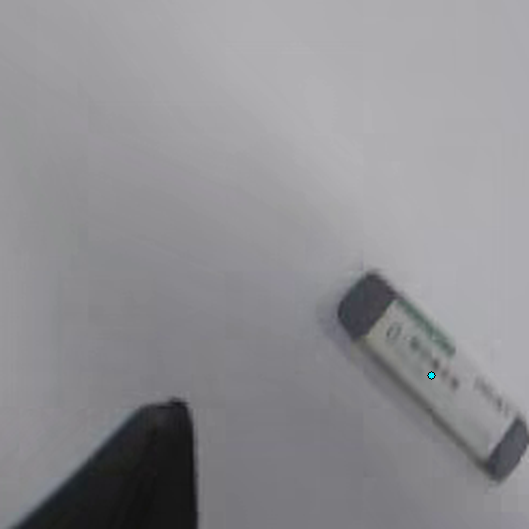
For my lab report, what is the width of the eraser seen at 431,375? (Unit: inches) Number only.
0.7

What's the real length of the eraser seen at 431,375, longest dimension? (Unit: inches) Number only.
2.6

